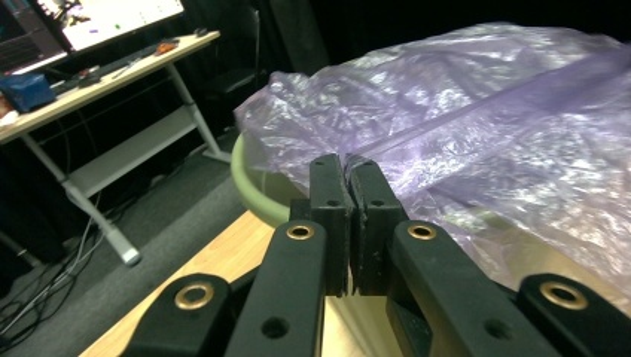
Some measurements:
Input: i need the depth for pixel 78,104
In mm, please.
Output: about 1181 millimeters
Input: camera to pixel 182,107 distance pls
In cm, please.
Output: about 193.7 centimeters
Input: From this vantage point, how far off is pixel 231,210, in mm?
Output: about 1617 millimeters
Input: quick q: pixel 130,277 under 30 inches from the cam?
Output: no
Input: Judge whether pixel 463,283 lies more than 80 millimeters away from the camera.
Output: no
